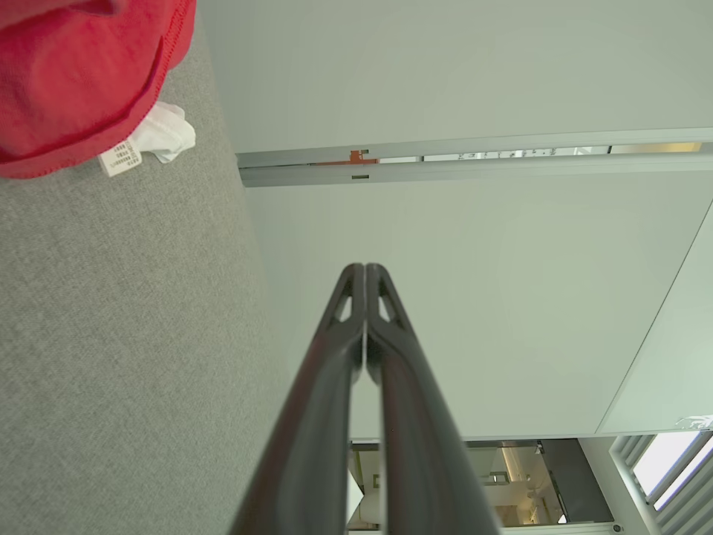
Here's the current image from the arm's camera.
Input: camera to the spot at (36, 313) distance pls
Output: Its depth is about 6.0 inches.
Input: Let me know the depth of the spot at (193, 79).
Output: 11.3 inches from the camera.
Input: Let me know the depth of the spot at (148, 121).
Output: 7.6 inches, roughly.
